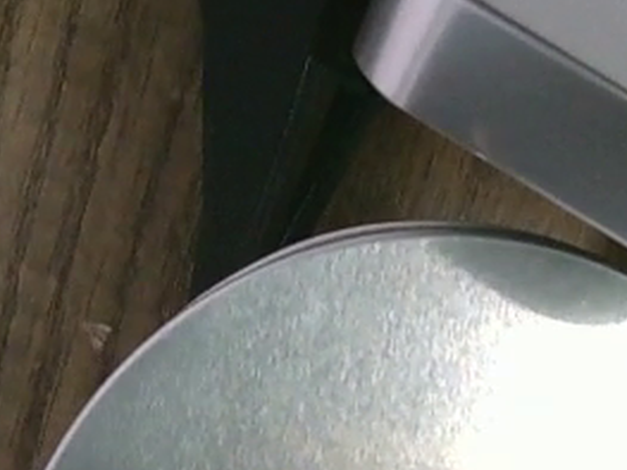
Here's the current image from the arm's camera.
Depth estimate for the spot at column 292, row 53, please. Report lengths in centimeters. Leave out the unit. 12.6
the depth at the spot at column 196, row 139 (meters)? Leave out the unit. 0.193
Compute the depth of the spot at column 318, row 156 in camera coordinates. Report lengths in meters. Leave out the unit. 0.151
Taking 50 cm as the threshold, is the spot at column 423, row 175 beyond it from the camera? No.
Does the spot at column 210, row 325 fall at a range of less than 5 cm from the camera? No.
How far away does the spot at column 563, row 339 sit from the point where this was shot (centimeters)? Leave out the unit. 8.4
